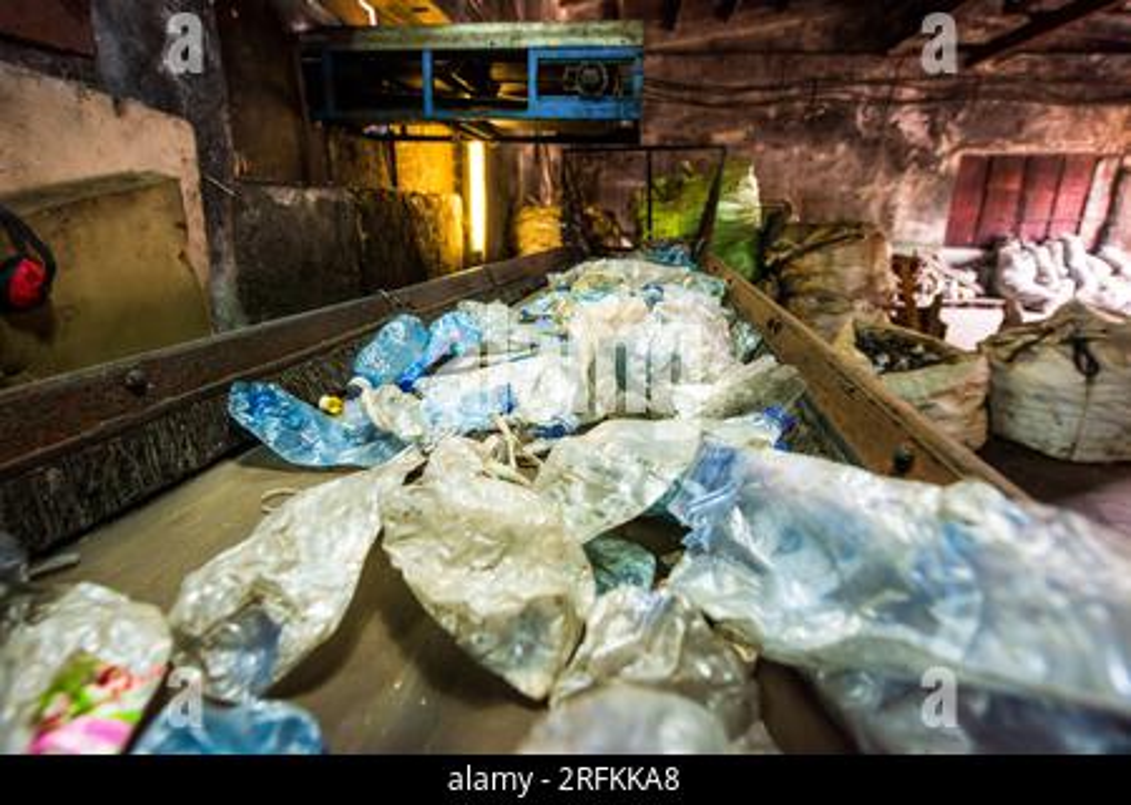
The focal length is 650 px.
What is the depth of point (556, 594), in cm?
88.3
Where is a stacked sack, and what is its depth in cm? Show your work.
Pixel: (926, 376)
Edges: (845, 325), (986, 416)
Size in pixels = √((986 - 845)² + (416 - 325)²) = 168 px
True size ≈ 81.3 cm
Distance from the camera = focal length · true size / size in pixels = 650 · 81.3 / 168 = 314.6 cm
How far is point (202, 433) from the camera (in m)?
1.487
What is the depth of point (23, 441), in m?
1.144
